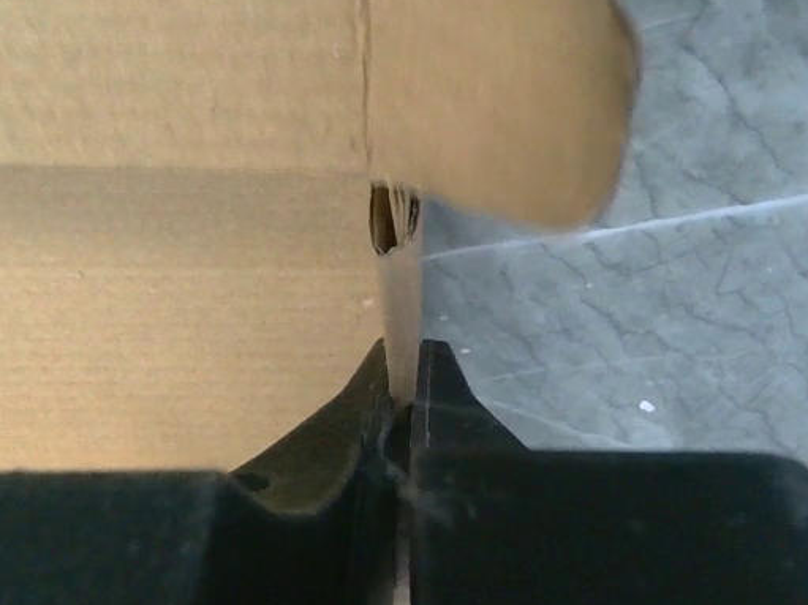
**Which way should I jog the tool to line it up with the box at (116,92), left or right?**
Left.

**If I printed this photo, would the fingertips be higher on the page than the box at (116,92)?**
No.

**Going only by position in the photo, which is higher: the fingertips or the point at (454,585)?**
The fingertips.

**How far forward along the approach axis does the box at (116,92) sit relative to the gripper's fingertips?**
1.2 in.

